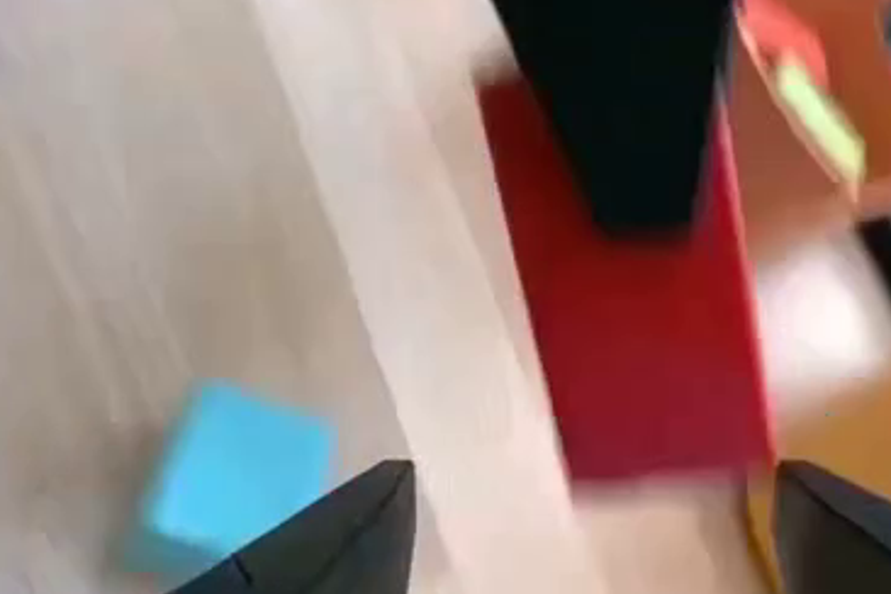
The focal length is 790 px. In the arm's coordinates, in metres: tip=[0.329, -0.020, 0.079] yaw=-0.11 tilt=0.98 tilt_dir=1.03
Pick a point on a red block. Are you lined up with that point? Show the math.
Red block: pixel (648, 361)
Going straight down, the gripper lands at: (594, 486)
Gap right in the picture ~ 0.000 m
Gap up in the picture ~ 0.013 m
Picture right, in the arm's axes = (cos(yaw), sin(yaw)) = (cos(-0.11), sin(-0.11)) = (0.994, -0.110)
Picture up, in the arm's axes = (-sin(yaw), cos(yaw)) = (0.110, 0.994)
Move = gap right * picture right + gap up * picture up = 0.000 * (0.994, -0.110) + 0.013 * (0.110, 0.994) = (0.001, 0.013) m
New position = tip + move = (0.329, -0.020) + (0.001, 0.013) = (0.330, -0.007) m
Length of the move = sqrt(0.001**2 + 0.013**2) = 0.013 m
Lined up (within 0.02 m)? 0.013 < 0.02, so yes
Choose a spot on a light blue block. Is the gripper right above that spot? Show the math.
Light blue block: pixel (234, 478)
Going straight down, the gripper lands at: (594, 486)
Gap right in the picture ~ -0.036 m
Gap up in the picture ~ 0.013 m
Picture right, in the arm's axes = (cos(yaw), sin(yaw)) = (cos(-0.11), sin(-0.11)) = (0.994, -0.110)
Picture up, in the arm's axes = (-sin(yaw), cos(yaw)) = (0.110, 0.994)
Move = gap right * picture right + gap up * picture up = -0.036 * (0.994, -0.110) + 0.013 * (0.110, 0.994) = (-0.034, 0.017) m
New position = tip + move = (0.329, -0.020) + (-0.034, 0.017) = (0.295, -0.003) m
Length of the move = sqrt((-0.034)**2 + 0.017**2) = 0.038 m
Lined up (within 0.02 m)? 0.038 >= 0.02, so no
